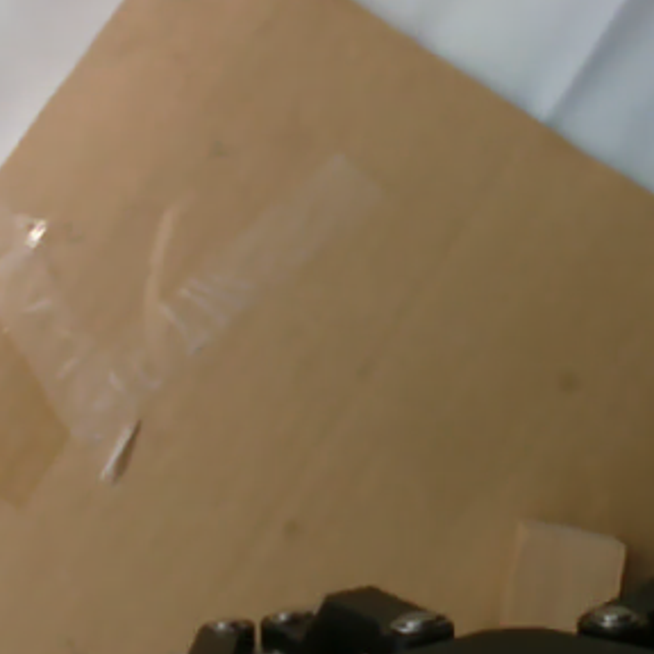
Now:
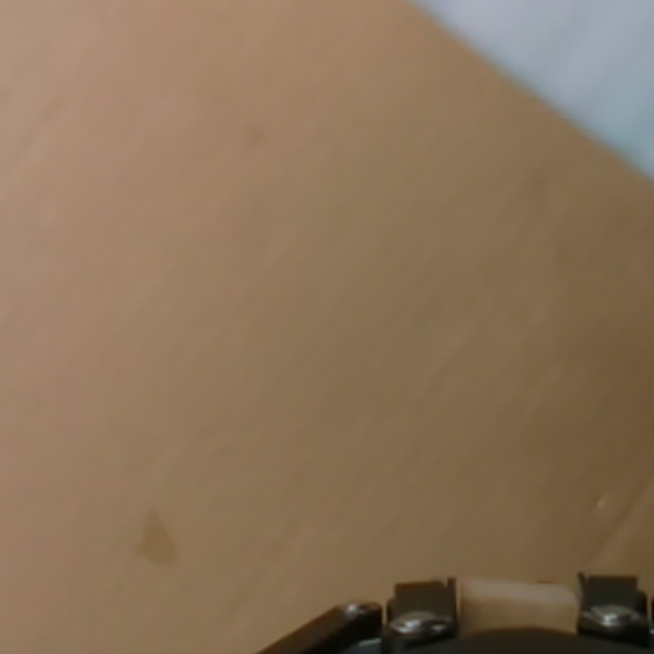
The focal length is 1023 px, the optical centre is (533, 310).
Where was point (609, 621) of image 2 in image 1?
on the gripper
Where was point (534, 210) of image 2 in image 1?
out of view
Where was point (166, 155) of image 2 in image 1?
[481, 413]
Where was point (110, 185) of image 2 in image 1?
[427, 449]
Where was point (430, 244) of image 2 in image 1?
out of view
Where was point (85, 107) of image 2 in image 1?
[394, 371]
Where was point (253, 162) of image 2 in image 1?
[568, 412]
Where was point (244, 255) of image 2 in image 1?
[569, 510]
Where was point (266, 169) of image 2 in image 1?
[582, 418]
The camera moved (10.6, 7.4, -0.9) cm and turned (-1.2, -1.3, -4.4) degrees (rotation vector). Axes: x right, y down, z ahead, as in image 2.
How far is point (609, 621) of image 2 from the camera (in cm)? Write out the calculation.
Match in image 1: it moves with the camera, so can't triangulate
Depth ≈ 14.2 cm
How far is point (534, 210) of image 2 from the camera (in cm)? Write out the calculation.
Match in image 1: out of view, so can't triangulate
Depth ≈ 33.0 cm
